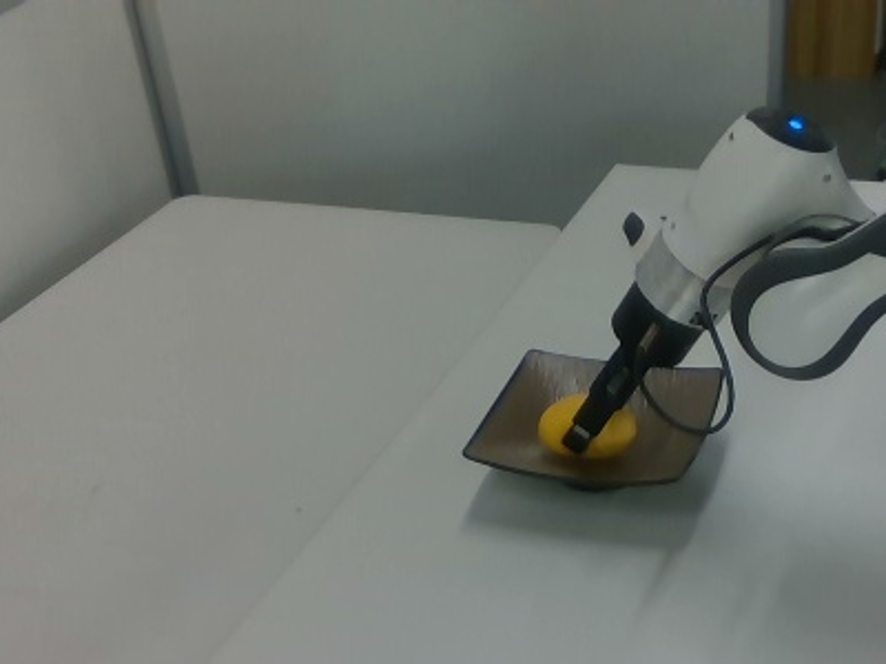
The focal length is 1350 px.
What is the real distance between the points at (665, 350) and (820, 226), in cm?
18.0
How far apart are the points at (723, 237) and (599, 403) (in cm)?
18.9
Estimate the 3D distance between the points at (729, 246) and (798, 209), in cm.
6.0
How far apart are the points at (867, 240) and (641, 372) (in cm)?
28.8
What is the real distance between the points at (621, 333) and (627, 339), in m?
0.009
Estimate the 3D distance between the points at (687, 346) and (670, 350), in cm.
1.8
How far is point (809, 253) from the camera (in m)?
0.988
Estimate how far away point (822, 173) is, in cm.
103.5
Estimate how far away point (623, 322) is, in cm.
116.3
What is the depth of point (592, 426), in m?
1.199
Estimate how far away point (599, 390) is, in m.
1.164
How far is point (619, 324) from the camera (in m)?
1.167
